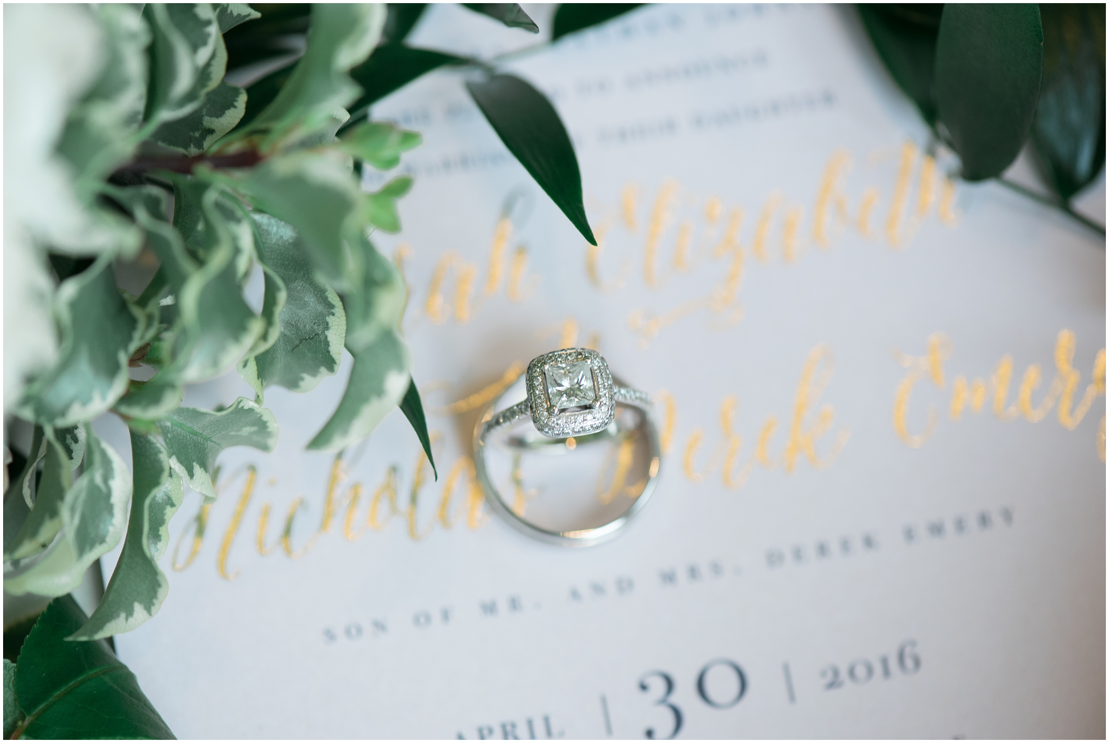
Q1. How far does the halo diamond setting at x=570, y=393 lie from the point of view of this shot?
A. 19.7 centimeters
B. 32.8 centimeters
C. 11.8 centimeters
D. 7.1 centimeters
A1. C

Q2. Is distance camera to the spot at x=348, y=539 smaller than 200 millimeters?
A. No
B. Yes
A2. B

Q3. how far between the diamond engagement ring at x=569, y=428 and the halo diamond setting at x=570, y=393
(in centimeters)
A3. 0.5 centimeters

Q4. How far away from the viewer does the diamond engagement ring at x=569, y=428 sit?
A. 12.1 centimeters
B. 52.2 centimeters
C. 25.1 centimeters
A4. A

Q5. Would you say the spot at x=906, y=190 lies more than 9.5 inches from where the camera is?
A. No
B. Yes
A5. A

